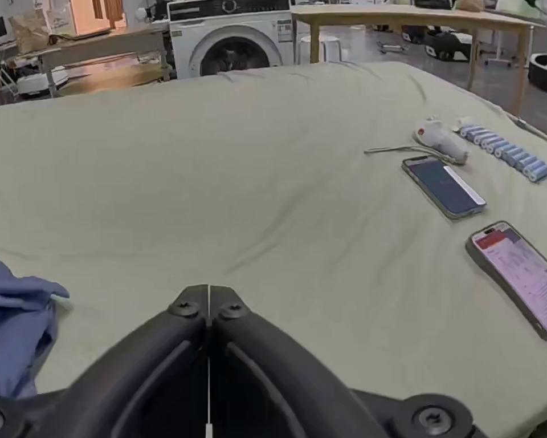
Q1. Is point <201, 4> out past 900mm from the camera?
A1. Yes

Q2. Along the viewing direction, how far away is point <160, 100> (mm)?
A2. It's 826mm away.

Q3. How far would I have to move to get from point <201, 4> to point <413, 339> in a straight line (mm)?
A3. The distance is about 1474mm.

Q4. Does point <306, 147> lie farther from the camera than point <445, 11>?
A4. No

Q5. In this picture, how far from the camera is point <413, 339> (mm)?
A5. It's about 275mm away.

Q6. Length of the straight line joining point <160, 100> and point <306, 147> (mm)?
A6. Best guess: 504mm.

